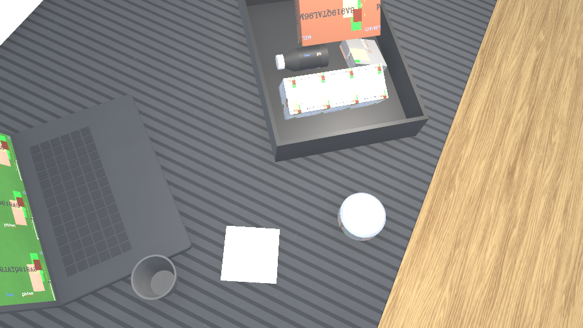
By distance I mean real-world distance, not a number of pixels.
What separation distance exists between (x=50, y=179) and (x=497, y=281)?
5.025 ft

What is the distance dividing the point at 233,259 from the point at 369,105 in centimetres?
42.2

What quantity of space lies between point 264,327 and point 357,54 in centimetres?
56.0

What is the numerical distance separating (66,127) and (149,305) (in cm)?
38.0

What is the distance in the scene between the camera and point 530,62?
6.658 ft

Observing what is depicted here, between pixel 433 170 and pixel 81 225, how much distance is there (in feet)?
2.206

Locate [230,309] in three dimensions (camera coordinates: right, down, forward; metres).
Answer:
(-0.104, 0.250, 0.738)

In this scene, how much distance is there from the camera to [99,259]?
74.1 cm

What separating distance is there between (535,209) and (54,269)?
1723 millimetres

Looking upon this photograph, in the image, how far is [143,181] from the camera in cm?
80.1

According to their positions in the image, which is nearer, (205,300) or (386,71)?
(205,300)

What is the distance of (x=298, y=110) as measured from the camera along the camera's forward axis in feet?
2.671

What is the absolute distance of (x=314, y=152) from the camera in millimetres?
850

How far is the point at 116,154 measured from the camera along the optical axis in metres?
0.817

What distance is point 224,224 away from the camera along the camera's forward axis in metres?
0.793

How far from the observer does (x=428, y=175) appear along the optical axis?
86.2cm

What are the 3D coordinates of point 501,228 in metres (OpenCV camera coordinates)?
(0.831, 0.256, 1.700)

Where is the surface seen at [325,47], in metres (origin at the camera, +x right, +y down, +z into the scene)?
(0.072, -0.244, 0.901)

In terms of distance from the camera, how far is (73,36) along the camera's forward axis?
0.927 meters

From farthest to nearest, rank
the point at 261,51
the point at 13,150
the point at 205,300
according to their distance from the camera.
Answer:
the point at 261,51
the point at 13,150
the point at 205,300

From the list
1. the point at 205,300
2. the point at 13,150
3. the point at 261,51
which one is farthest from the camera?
the point at 261,51

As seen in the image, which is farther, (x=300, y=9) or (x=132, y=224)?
(x=300, y=9)
